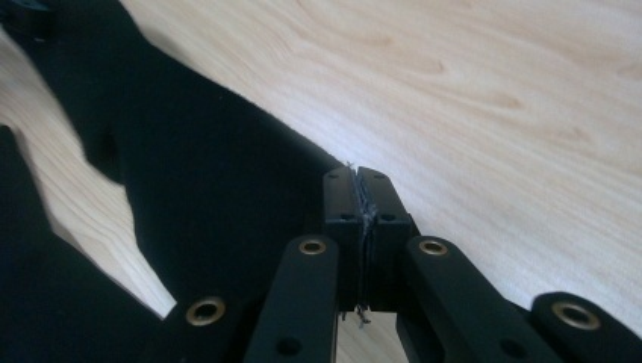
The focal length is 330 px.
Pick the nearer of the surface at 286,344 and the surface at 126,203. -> surface at 286,344
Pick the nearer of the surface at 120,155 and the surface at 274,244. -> surface at 274,244
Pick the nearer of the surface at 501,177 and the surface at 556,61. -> surface at 501,177
